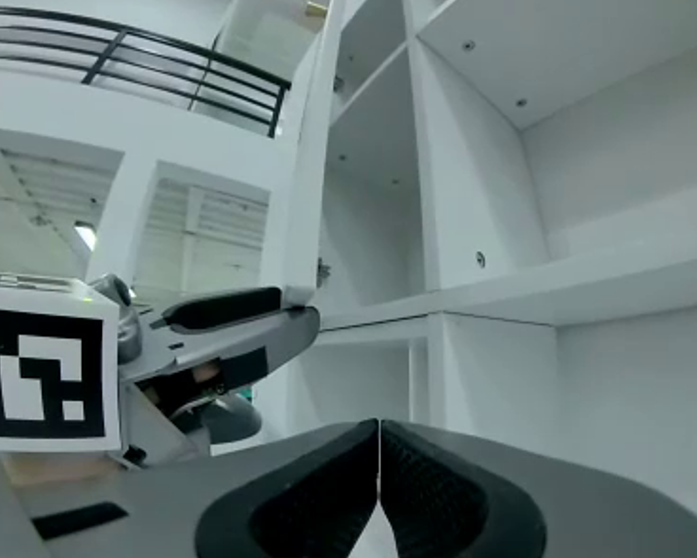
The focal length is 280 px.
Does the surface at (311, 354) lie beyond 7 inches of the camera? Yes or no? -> Yes
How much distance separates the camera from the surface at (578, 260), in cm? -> ~11.4 centimetres
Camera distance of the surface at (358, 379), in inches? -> ~17.3 inches
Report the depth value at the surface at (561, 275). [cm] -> ~12.1 centimetres
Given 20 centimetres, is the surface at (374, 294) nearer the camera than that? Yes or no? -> No
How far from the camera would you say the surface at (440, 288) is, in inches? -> ~7.5 inches
